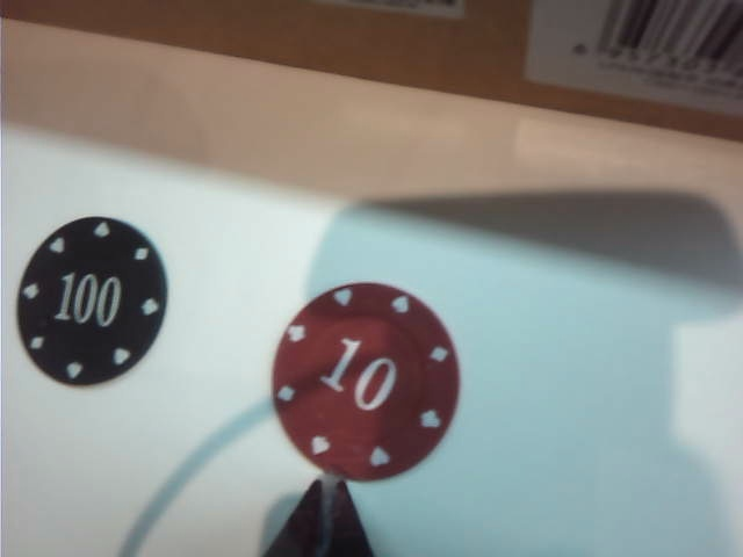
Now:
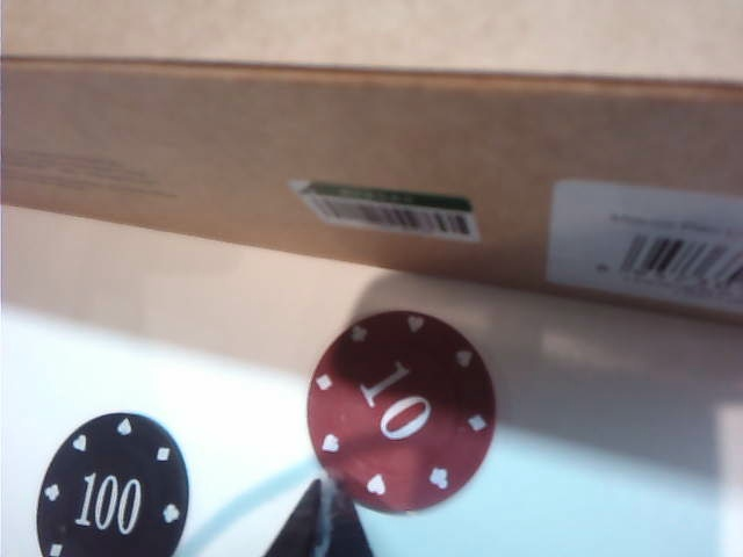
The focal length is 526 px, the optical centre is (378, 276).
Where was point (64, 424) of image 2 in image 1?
[40, 228]
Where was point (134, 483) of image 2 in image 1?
[112, 280]
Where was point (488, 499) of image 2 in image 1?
[450, 292]
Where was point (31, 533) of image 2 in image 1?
[12, 326]
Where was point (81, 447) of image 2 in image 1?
[59, 249]
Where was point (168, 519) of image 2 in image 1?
[147, 312]
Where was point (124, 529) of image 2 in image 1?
[104, 322]
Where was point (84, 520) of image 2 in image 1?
[63, 315]
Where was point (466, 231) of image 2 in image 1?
[451, 2]
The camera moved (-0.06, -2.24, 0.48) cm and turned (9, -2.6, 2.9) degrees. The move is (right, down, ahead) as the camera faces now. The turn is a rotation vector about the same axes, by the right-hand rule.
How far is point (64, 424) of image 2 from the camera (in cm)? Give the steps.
In image 1: (40, 228)
Lens distortion: small
Corrected for the turn = (40, 228) rotated by (-9, 2.6, -2.9) degrees = (73, 327)
Disparity in y = 327 - 424 = -97 px
Pixels from centre = 327 - 276 = 51 px
Depth = (focal length * move down - pixels from centre * move ahead) / disparity = (526 * (-2.24) - 51 * 0.48) / (-97) = (-1178.24 - 24.48) / (-97) = -1202.72 / (-97) = 12.4 cm
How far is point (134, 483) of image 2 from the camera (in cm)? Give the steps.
In image 1: (112, 280)
Lens distortion: small
Corrected for the turn = (112, 280) rotated by (-9, 2.6, -2.9) degrees = (140, 375)
Disparity in y = 375 - 483 = -108 px
Pixels from centre = 375 - 276 = 99 px
Depth = (focal length * move down - pixels from centre * move ahead) / disparity = (526 * (-2.24) - 99 * 0.48) / (-108) = (-1178.24 - 47.52) / (-108) = -1225.76 / (-108) = 11.3 cm
